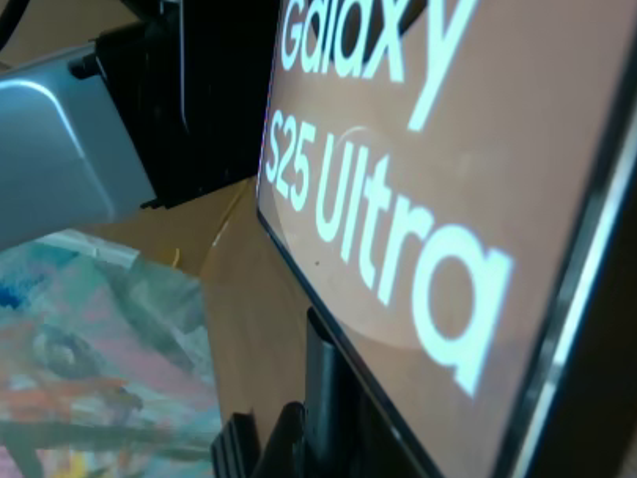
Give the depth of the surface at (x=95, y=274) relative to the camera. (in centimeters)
I'd estimate 83.3cm.
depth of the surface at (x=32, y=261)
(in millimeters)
Roughly 791mm.
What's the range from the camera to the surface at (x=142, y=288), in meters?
It's roughly 0.872m from the lens.
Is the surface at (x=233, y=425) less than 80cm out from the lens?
yes
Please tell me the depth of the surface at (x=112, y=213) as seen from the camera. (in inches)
Roughly 7.2in.
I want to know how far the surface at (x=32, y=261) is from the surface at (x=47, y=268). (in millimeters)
24mm
